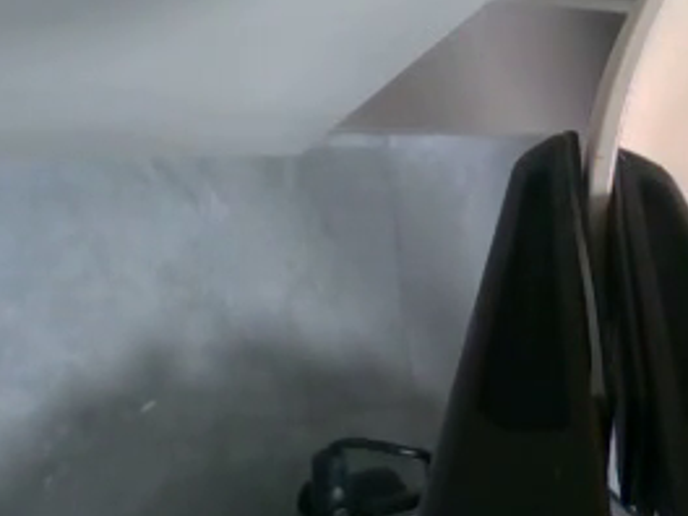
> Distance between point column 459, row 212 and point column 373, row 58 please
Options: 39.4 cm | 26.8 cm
39.4 cm
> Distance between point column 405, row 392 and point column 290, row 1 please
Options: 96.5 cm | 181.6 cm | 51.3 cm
51.3 cm
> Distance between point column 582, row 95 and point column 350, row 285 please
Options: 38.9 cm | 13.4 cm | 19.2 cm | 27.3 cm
27.3 cm
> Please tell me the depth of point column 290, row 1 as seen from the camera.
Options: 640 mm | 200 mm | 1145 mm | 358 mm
358 mm
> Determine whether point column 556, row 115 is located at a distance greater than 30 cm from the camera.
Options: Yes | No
Yes
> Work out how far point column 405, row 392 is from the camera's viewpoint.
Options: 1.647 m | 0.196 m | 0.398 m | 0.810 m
0.810 m
